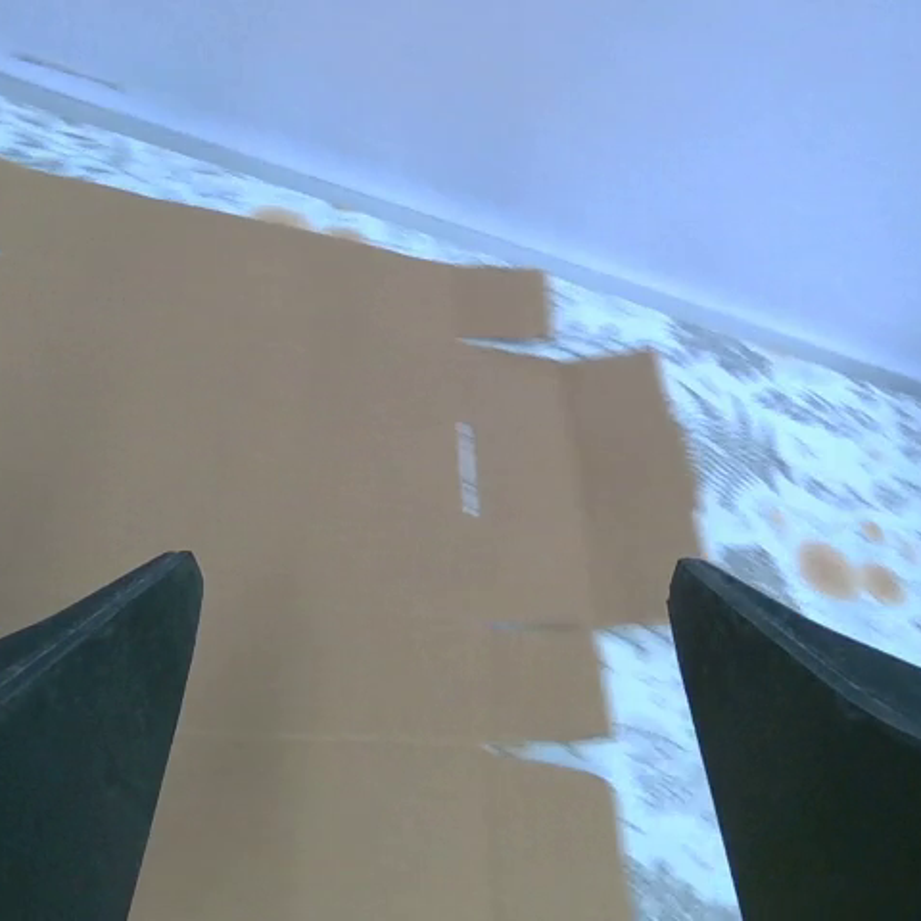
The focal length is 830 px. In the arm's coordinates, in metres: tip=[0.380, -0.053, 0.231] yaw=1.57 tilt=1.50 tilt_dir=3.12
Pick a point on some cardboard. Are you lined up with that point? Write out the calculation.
Cardboard: pixel (77, 398)
Spot straight below the gripper: (265, 832)
Error right in the image ~ -0.115 m
Error up in the image ~ 0.187 m
Image right, in the arm's axes = (cos(yaw), sin(yaw)) = (cos(1.57), sin(1.57)) = (0.001, 1.000)
Image up, in the arm's axes = (-sin(yaw), cos(yaw)) = (-1.000, 0.001)
Move = error right * image right + error up * image up = -0.115 * (0.001, 1.000) + 0.187 * (-1.000, 0.001) = (-0.187, -0.115) m
New position = tip + move = (0.380, -0.053) + (-0.187, -0.115) = (0.193, -0.168) m
Distance to move = sqrt((-0.187)**2 + (-0.115)**2) = 0.220 m
Lined up (within 0.02 m)? 0.220 >= 0.02, so no
